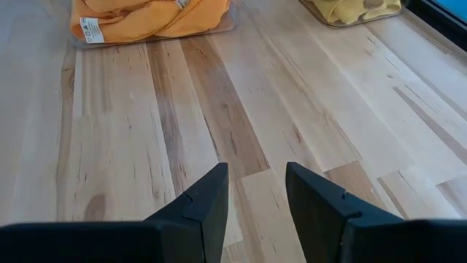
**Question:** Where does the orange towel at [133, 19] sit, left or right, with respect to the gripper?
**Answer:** left

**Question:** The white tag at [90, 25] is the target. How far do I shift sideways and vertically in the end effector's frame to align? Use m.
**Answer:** 0.194 meters to the left, 0.078 meters up

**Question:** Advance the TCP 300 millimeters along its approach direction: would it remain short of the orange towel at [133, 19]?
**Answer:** no

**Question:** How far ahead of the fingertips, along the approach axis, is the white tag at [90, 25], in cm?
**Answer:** 22.1 centimeters

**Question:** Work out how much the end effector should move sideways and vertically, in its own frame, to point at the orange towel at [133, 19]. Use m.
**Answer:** 0.141 meters to the left, 0.084 meters up

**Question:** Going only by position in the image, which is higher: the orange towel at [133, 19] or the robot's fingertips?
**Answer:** the orange towel at [133, 19]

